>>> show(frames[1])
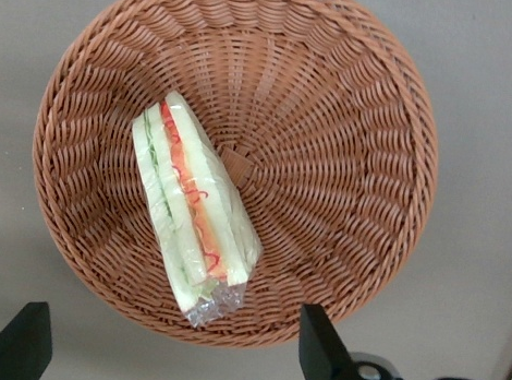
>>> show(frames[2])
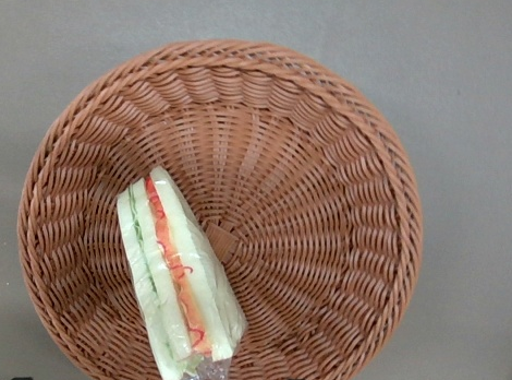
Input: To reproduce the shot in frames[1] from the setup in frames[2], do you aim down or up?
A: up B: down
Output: B
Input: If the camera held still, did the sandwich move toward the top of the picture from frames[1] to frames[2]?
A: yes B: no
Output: B
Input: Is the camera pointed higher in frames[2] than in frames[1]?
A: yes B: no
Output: A
